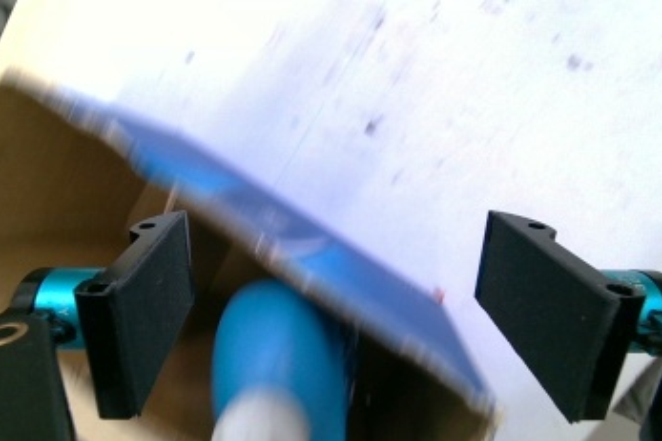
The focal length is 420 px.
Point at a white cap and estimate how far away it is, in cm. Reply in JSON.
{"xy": [262, 426], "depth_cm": 13.7}
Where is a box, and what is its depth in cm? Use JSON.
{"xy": [65, 168], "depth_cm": 24.4}
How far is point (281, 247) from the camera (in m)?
0.176
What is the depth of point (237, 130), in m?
0.327
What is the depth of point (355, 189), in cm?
31.5
